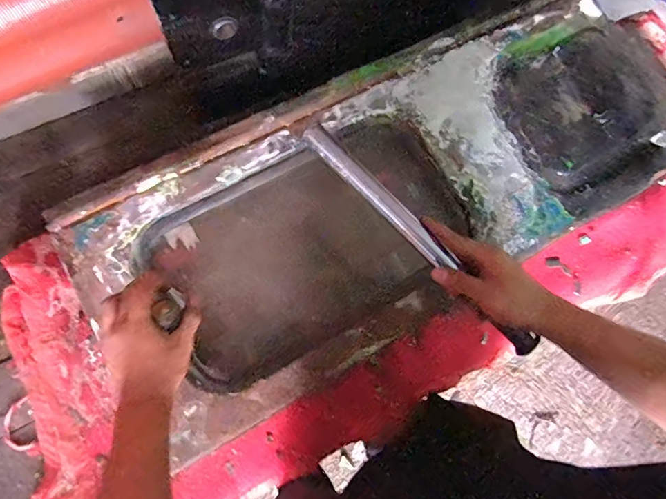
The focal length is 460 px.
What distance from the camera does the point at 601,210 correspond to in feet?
2.322

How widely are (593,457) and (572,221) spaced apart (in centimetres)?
99.7

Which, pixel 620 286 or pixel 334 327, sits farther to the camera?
pixel 620 286

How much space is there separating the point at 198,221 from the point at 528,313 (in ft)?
1.470

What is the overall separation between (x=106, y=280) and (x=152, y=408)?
235 mm

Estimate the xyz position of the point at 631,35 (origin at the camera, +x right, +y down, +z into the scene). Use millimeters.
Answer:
(533, -384, 800)

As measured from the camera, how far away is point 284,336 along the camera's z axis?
671 millimetres

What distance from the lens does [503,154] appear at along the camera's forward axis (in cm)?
72.4

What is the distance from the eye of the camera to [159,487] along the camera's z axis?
426 millimetres

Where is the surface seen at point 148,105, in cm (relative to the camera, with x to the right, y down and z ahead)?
(-30.1, -23.6, 74.5)

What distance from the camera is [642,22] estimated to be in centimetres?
81.8

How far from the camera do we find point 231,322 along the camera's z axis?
0.664m

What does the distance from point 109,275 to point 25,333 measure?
0.152 m

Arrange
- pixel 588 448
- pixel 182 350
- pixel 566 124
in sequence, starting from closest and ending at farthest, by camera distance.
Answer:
pixel 182 350 < pixel 566 124 < pixel 588 448

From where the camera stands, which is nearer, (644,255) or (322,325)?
(322,325)

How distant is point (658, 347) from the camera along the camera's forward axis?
17.22 inches

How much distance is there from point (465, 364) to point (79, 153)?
2.297 ft

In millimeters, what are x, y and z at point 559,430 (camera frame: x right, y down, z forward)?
(664, 528, 1366)

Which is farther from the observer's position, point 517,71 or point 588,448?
point 588,448

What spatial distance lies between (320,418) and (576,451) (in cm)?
105.5

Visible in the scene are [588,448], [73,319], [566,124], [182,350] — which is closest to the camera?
[182,350]

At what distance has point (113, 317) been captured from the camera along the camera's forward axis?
460mm

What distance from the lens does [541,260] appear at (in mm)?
763
